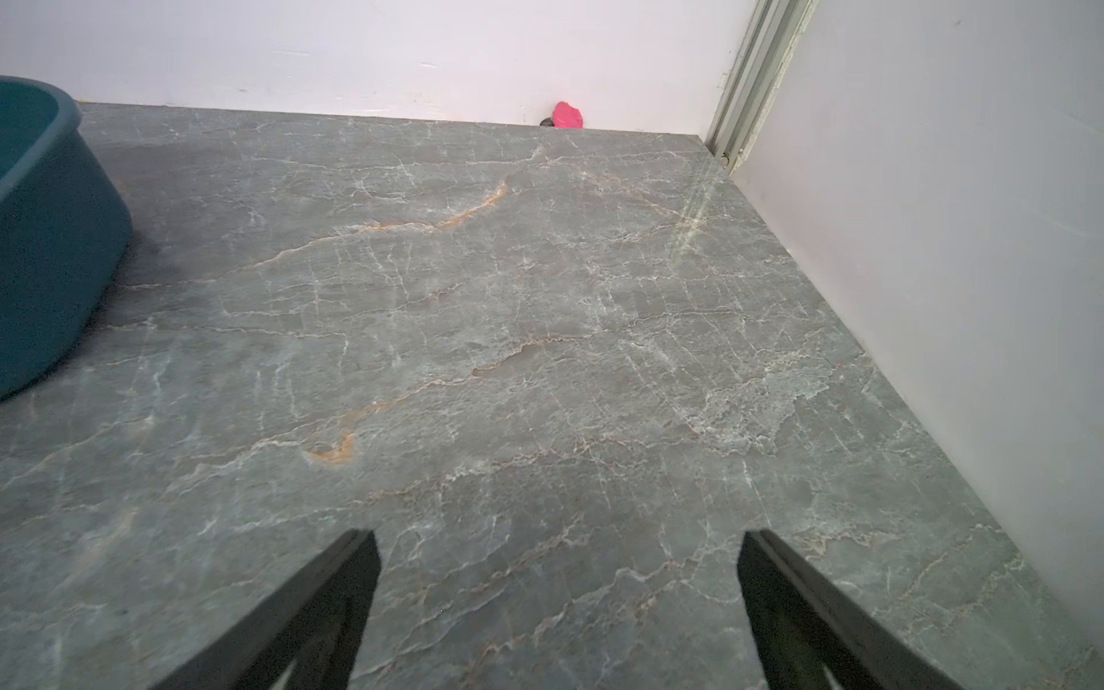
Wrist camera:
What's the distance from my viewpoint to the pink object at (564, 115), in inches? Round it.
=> ~15 inches.
